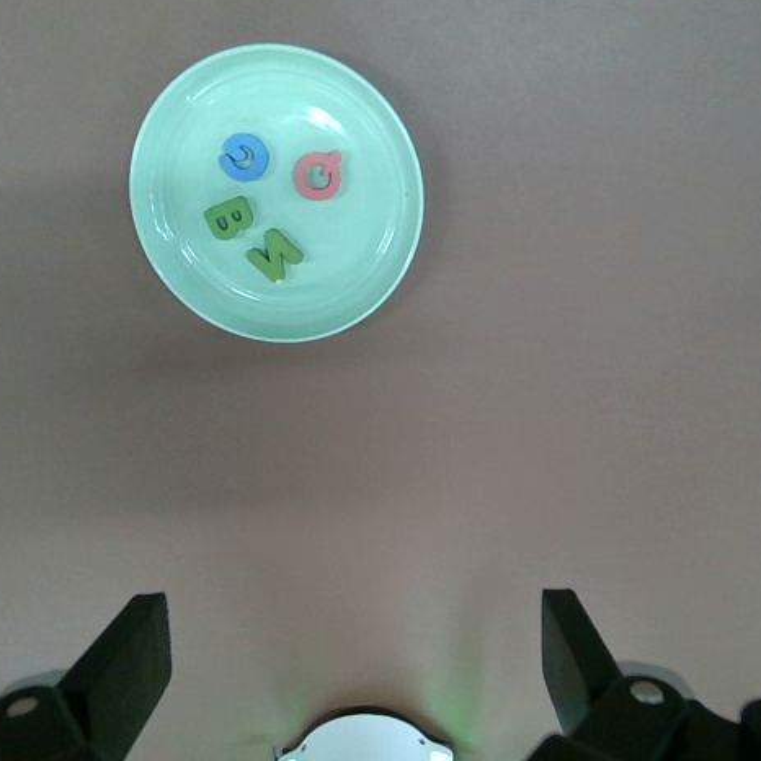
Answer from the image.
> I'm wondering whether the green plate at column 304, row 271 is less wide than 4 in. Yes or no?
No
